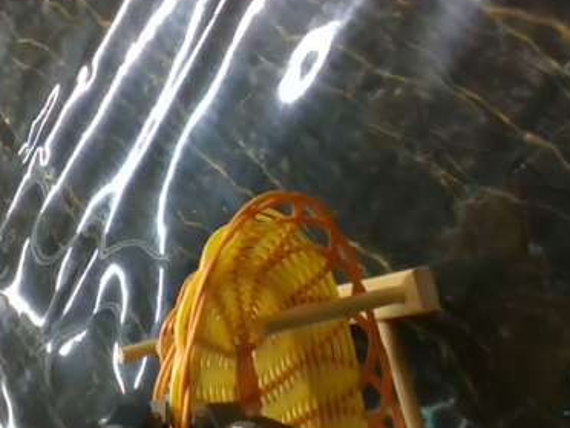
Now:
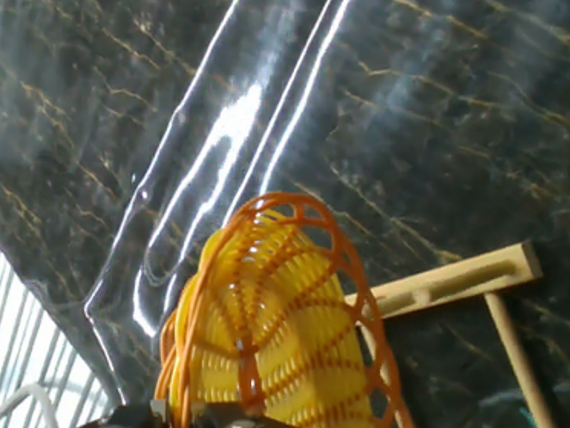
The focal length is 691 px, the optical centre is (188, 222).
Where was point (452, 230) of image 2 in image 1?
[354, 215]
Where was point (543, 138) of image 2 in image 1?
[457, 120]
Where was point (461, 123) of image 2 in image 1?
[375, 99]
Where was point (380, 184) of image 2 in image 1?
[286, 161]
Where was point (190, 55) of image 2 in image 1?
[103, 5]
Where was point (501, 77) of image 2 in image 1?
[421, 50]
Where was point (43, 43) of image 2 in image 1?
out of view
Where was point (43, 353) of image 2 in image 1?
out of view
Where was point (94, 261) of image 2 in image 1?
out of view
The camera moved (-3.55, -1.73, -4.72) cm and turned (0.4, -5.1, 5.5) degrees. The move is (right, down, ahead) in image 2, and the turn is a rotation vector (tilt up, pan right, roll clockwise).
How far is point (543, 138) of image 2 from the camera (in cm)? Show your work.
Same point in image 1: (457, 120)
Lens distortion: small
Without the rotation = (457, 120) rotated by (-0.4, 5.1, -5.5) degrees = (519, 92)
Shift in y = 92 − 138 = -46 px
Pixels from centre = 92 − 222 = -130 px
Depth = (focal length × move down − pixels from centre × move ahead) ÷ shift = (691 × (-1.73) − (-130) × (-4.72)) ÷ (-46) = (-1195.43 − 613.6) ÷ (-46) = -1809.03 ÷ (-46) = 39.3 cm
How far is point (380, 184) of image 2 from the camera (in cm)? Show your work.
Same point in image 1: (286, 161)
Lens distortion: small
Without the rotation = (286, 161) rotated by (-0.4, 5.1, -5.5) degrees = (343, 153)
Shift in x = 343 − 380 = -37 px
Pixels from centre = 343 − 188 = 155 px
Depth = (focal length × move right − pixels from centre × move ahead) ÷ shift = (691 × (-3.55) − 155 × (-4.72)) ÷ (-37) = (-2453.05 − (-731.6)) ÷ (-37) = -1721.45 ÷ (-37) = 46.5 cm
